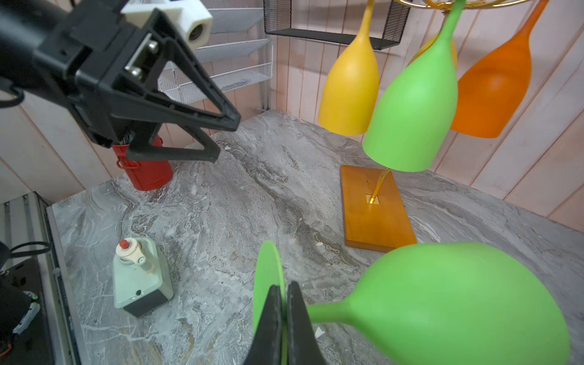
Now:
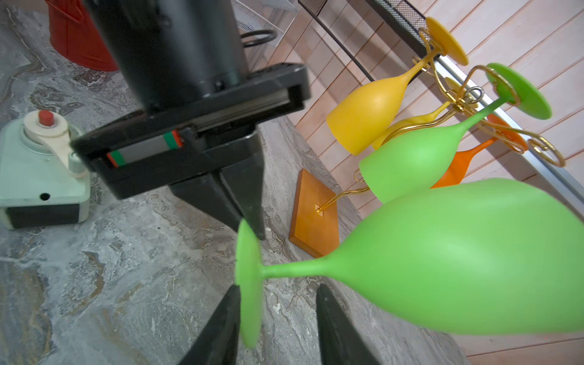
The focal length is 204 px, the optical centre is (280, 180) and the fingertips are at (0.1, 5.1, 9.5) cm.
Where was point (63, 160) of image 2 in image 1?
[139, 265]
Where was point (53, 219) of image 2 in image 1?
[153, 303]
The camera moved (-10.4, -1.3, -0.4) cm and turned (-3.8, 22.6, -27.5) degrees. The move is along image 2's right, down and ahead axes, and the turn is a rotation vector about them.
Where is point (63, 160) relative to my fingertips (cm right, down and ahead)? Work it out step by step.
In image 1: (139, 265)
Lens distortion: small
Without the rotation = (139, 265) rotated by (3.8, -22.6, 27.5) degrees = (-71, 153)
Parallax in x = -71 − 63 = -134 px
Pixels from centre = -71 − 280 = -351 px
Depth = (focal length × move right − pixels from centre × move ahead) / parallax = (204 × (-10.4) − (-351) × (-0.4)) / (-134) = (-2121.6 − 140.4) / (-134) = -2262 / (-134) = 16.9 cm
Right of the camera ≈ -18.0 cm
Down from the camera ≈ -1.5 cm
Offset = (right, down, depth) − fingertips = (-18.0, -1.5, 16.9) − (0.1, 5.1, 9.5) = (-18.1, -6.6, 7.4) cm
Between the fingers? no
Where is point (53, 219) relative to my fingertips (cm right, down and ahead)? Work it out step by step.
In image 1: (153, 303)
Lens distortion: small
Without the rotation = (153, 303) rotated by (3.8, -22.6, 27.5) degrees = (-69, 213)
Parallax in x = -69 − 53 = -122 px
Pixels from centre = -69 − 280 = -349 px
Depth = (focal length × move right − pixels from centre × move ahead) / parallax = (204 × (-10.4) − (-349) × (-0.4)) / (-122) = (-2121.6 − 139.6) / (-122) = -2261.2 / (-122) = 18.5 cm
Right of the camera ≈ -20.6 cm
Down from the camera ≈ 3.3 cm
Offset = (right, down, depth) − fingertips = (-20.6, 3.3, 18.5) − (0.1, 5.1, 9.5) = (-20.7, -1.8, 9.0) cm
Between the fingers? no
